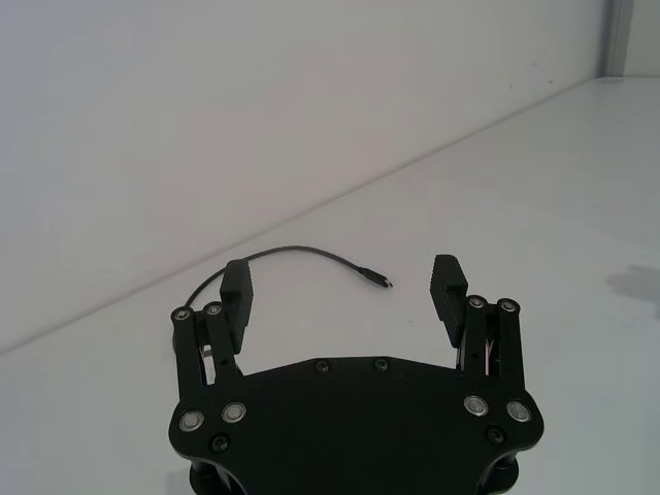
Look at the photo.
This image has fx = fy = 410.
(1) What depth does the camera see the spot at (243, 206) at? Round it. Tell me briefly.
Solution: Somewhere near 51 cm.
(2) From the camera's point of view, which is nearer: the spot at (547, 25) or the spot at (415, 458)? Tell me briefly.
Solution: The spot at (415, 458), I think.
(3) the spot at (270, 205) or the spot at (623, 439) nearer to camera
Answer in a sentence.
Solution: The spot at (623, 439) is closest.
